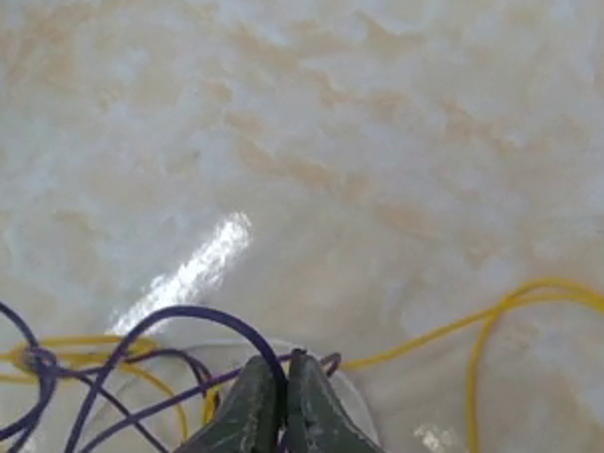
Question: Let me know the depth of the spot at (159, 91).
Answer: Approximately 0.295m

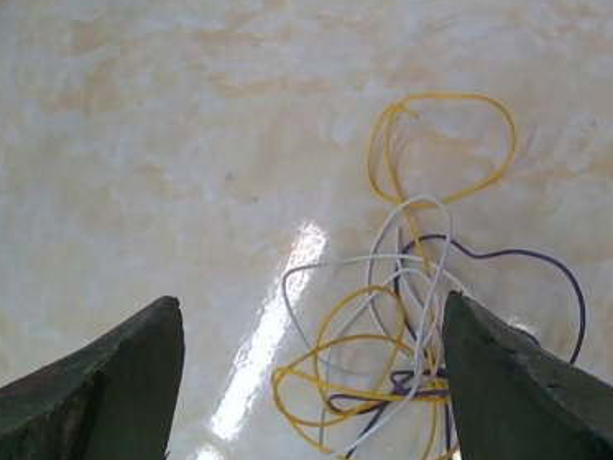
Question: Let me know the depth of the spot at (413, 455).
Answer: Approximately 0.292m

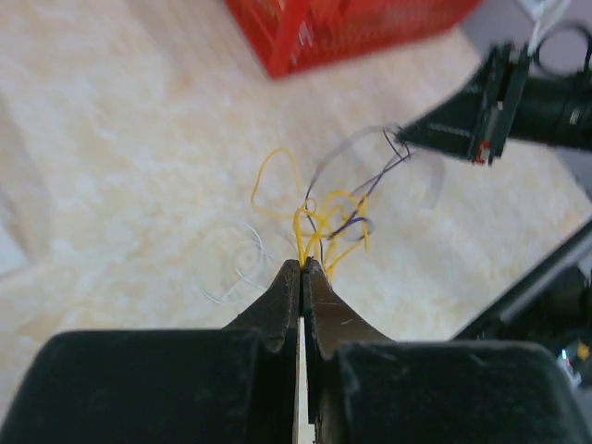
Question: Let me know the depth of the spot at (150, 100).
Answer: Approximately 0.442m

